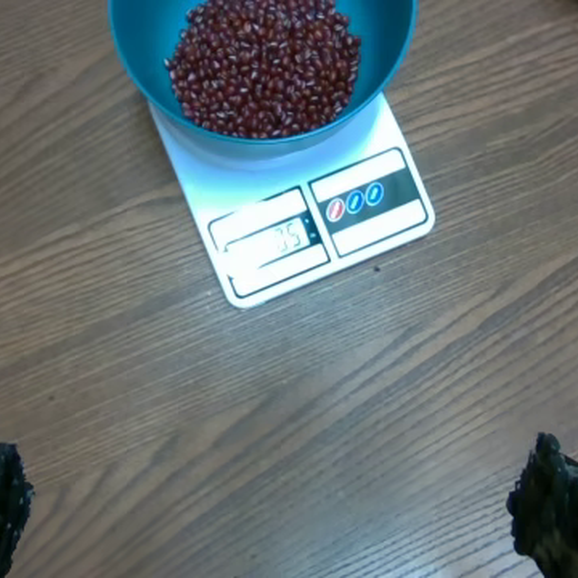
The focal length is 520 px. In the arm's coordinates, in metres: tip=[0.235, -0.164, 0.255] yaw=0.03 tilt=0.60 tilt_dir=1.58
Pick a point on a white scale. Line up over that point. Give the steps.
White scale: pixel (301, 214)
Where the gripper would land: (275, 396)
Gap right in the picture ≈ 0.017 m
Gap up in the picture ≈ 0.123 m
Picture right, in the arm's axes = (cos(yaw), sin(yaw)) = (cos(0.03), sin(0.03)) = (1.000, 0.030)
Picture up, in the arm's axes = (-sin(yaw), cos(yaw)) = (-0.030, 1.000)
Move = gap right * picture right + gap up * picture up = 0.017 * (1.000, 0.030) + 0.123 * (-0.030, 1.000) = (0.013, 0.124) m
New position = tip + move = (0.235, -0.164) + (0.013, 0.124) = (0.248, -0.040) m
Length of the move = sqrt(0.013^2 + 0.124^2) = 0.125 m
Lined up already (within 0.02 m)? 0.125 >= 0.02, so no
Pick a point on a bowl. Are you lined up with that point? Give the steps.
Bowl: pixel (137, 32)
Where the gripper would land: (275, 396)
Gap right in the picture ≈ -0.083 m
Gap up in the picture ≈ 0.213 m
Picture right, in the arm's axes = (cos(yaw), sin(yaw)) = (cos(0.03), sin(0.03)) = (1.000, 0.030)
Picture up, in the arm's axes = (-sin(yaw), cos(yaw)) = (-0.030, 1.000)
Move = gap right * picture right + gap up * picture up = -0.083 * (1.000, 0.030) + 0.213 * (-0.030, 1.000) = (-0.089, 0.211) m
New position = tip + move = (0.235, -0.164) + (-0.089, 0.211) = (0.146, 0.047) m
Length of the move = sqrt((-0.089)^2 + 0.211^2) = 0.229 m
Lined up (within 0.02 m)? 0.229 >= 0.02, so no
